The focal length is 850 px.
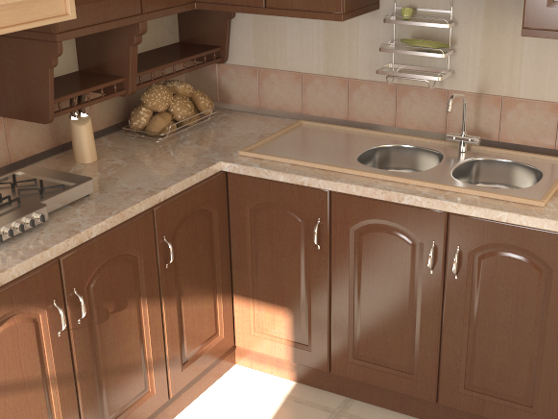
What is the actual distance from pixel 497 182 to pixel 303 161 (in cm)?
68

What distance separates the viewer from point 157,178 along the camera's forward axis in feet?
9.21

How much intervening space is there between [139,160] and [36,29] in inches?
22.6

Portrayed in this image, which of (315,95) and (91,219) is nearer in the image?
(91,219)

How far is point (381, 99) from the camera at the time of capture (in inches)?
127

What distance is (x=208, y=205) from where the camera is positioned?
9.54 ft

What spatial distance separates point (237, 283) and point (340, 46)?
3.22ft

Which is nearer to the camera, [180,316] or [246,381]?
[180,316]

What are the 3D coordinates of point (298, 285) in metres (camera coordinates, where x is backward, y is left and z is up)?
(-2.98, -0.07, -0.27)

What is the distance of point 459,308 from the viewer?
267cm

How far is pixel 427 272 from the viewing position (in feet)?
8.80

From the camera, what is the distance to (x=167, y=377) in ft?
9.46

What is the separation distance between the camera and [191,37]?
3.56 metres

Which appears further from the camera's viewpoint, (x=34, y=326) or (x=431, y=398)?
(x=431, y=398)

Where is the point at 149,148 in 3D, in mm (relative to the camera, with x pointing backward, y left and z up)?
(-3103, 467, 220)

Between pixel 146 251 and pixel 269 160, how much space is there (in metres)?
0.57

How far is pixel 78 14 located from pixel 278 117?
1.03m

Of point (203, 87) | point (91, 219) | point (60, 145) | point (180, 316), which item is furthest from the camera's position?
point (203, 87)

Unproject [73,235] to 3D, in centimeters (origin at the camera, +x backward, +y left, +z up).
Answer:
(-238, 57, -7)

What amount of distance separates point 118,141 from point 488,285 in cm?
145

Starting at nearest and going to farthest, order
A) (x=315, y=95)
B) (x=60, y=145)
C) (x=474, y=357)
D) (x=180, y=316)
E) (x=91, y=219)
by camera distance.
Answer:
(x=91, y=219) → (x=474, y=357) → (x=180, y=316) → (x=60, y=145) → (x=315, y=95)

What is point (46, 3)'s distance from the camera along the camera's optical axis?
2.38 metres

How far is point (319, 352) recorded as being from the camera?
3.02 meters
